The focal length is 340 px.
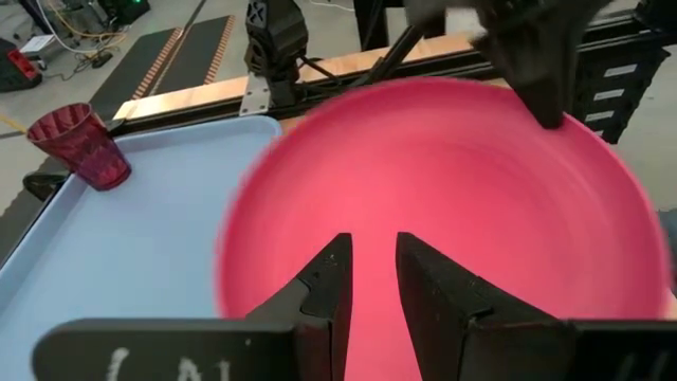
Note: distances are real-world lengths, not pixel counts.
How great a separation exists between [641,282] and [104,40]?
4.877 meters

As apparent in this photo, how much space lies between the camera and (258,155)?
527mm

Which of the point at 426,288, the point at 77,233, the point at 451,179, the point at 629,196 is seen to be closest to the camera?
the point at 426,288

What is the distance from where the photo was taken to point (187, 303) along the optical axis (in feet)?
1.239

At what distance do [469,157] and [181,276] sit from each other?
344 mm

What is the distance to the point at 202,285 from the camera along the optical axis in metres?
0.390

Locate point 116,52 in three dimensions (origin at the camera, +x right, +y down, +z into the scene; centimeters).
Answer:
(-228.8, -144.0, 345.6)

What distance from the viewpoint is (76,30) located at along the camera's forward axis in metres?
3.850

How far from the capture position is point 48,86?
3.225 meters

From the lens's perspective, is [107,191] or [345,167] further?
[107,191]

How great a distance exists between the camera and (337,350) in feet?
0.245

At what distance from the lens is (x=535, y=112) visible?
0.730 feet

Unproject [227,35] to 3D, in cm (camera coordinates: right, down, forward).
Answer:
(-106.4, -148.5, 319.6)

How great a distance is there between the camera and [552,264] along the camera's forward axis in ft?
0.678

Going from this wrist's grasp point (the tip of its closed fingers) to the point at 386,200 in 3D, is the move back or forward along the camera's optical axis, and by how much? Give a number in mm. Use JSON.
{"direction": "forward", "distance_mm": 151}

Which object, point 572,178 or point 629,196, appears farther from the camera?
point 572,178

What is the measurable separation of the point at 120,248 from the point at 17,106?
3747mm

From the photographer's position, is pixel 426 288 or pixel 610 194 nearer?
pixel 426 288

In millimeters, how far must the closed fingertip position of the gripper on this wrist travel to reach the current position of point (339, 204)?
153

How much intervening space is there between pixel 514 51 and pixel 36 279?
1.934 feet

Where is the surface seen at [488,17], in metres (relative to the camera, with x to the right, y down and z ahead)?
(0.088, -0.106, 0.204)

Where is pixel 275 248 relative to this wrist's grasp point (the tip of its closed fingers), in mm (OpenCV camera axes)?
(-58, 21, 140)

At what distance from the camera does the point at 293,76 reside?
55.9 cm

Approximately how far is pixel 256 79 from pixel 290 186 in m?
0.450

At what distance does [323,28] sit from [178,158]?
271.3cm

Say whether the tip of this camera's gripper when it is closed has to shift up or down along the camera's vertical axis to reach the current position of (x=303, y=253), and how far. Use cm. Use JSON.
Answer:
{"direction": "down", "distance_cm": 2.4}

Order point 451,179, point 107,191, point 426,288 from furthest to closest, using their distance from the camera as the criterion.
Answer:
point 107,191 → point 451,179 → point 426,288
